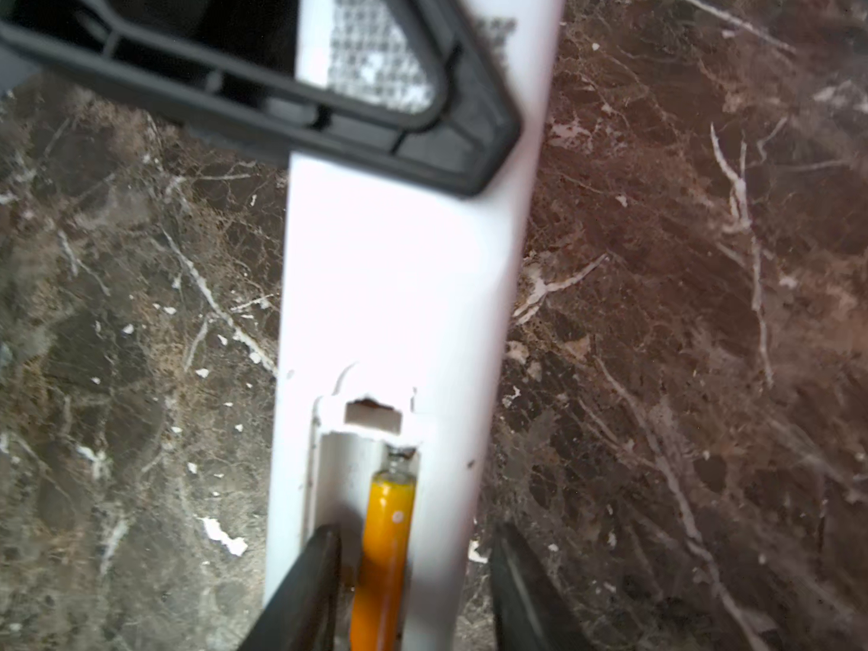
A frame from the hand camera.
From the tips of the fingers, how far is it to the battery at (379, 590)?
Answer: 0.012m
